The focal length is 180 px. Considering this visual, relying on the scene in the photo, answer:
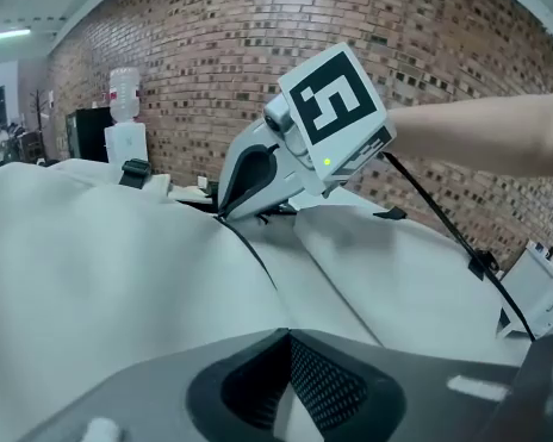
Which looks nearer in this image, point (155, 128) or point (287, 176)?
point (287, 176)

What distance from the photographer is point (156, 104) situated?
125.0cm

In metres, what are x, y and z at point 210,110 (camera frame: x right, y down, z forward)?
(-0.471, -0.798, 1.173)

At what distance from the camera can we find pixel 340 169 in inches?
5.25

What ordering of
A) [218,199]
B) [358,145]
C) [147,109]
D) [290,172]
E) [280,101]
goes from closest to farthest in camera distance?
[358,145], [280,101], [290,172], [218,199], [147,109]

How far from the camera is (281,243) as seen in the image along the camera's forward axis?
209mm

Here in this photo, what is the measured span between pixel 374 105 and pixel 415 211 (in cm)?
130.7

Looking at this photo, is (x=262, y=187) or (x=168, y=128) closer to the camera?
(x=262, y=187)

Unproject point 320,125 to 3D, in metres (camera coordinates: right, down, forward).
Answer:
(0.030, -0.069, 0.122)

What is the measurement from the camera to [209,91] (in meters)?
1.109

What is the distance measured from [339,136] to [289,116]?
51 millimetres

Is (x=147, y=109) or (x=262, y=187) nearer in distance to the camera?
(x=262, y=187)

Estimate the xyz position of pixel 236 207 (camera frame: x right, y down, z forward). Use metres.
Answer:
(-0.045, -0.015, 0.202)

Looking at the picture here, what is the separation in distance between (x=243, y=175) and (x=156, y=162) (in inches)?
70.30

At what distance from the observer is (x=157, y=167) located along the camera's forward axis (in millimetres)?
1548

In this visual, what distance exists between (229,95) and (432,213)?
62.56 inches

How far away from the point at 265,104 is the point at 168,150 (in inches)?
37.08

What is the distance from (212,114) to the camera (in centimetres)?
118.3

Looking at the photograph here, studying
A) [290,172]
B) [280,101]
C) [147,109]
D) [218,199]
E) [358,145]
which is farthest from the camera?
[147,109]

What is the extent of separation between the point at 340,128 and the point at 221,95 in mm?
1339

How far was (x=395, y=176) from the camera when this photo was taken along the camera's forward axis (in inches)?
40.01

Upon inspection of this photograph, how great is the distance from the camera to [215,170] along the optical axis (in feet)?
4.551

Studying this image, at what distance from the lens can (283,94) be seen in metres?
0.135
